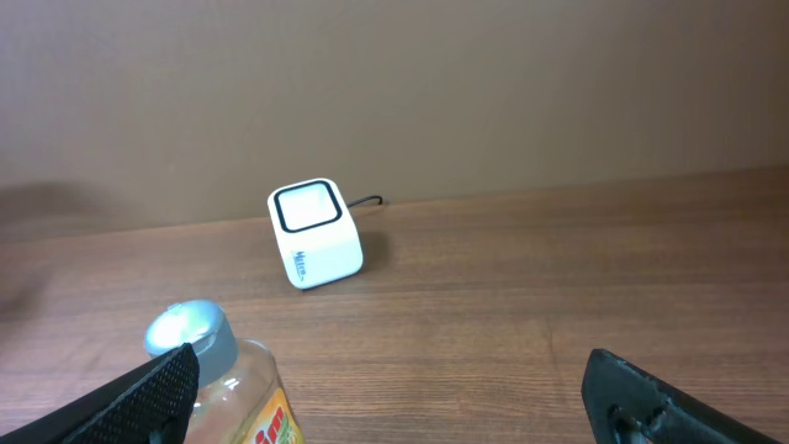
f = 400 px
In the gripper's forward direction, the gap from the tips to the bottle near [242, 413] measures 5 centimeters.
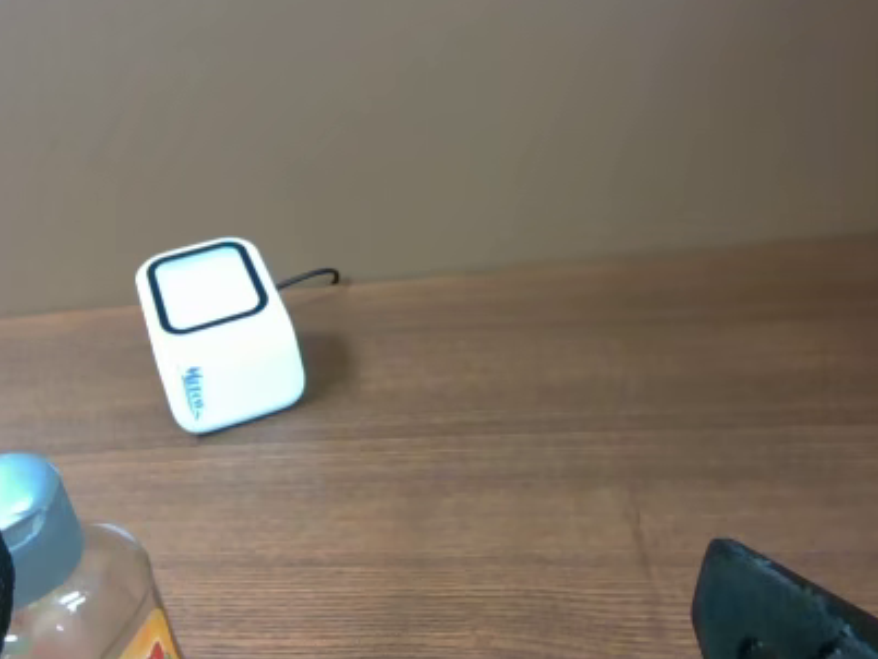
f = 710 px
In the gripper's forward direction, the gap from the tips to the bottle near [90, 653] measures 5 centimeters.
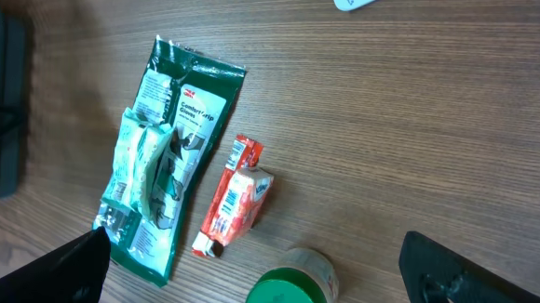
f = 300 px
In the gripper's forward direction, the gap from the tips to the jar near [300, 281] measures 10 centimeters.
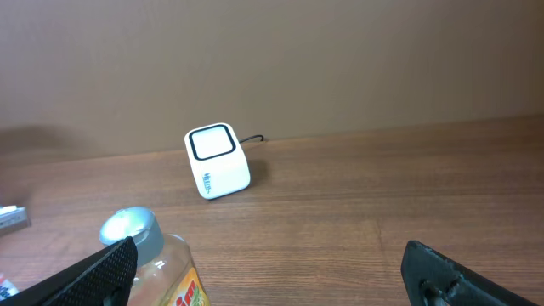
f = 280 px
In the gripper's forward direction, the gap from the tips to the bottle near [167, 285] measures 5 centimeters.
